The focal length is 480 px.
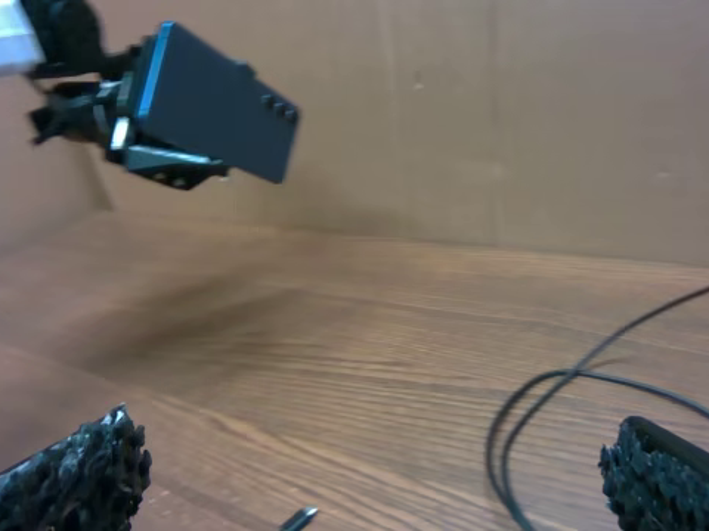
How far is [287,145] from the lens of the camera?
17.31 inches

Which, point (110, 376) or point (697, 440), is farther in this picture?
point (110, 376)

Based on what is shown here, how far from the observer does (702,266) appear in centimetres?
53.9

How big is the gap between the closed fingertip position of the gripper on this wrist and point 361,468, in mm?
325

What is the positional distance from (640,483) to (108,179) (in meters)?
1.118

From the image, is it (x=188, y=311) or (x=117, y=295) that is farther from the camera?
(x=117, y=295)

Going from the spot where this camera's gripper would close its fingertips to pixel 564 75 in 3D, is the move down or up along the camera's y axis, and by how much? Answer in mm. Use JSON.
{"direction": "up", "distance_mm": 246}

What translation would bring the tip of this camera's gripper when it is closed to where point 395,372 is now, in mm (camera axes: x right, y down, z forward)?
(36, 73, 387)

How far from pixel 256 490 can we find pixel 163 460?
10.1 cm

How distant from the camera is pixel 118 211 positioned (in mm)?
1047

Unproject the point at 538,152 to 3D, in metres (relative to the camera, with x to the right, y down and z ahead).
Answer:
(0.225, -0.138, 0.571)

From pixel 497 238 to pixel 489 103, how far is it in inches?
7.15

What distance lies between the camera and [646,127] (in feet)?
1.645

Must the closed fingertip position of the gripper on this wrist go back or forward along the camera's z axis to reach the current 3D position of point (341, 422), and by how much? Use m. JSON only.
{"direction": "forward", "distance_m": 0.342}

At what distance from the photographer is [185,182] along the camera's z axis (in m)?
0.418

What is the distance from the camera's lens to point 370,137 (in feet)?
2.209

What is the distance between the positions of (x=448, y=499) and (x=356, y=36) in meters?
0.540

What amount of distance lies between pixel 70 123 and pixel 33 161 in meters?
0.696

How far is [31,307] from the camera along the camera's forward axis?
2.391 feet

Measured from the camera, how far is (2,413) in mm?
533

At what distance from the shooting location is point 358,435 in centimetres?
42.2

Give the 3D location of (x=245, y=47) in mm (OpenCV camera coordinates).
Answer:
(-156, -316, 702)

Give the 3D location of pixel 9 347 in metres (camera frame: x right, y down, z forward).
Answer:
(-0.445, 0.106, 0.645)

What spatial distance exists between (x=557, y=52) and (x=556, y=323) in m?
0.297

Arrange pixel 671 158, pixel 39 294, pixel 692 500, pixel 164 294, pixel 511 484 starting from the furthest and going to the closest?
1. pixel 39 294
2. pixel 164 294
3. pixel 671 158
4. pixel 511 484
5. pixel 692 500

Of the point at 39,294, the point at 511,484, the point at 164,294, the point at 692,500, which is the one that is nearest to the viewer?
the point at 692,500
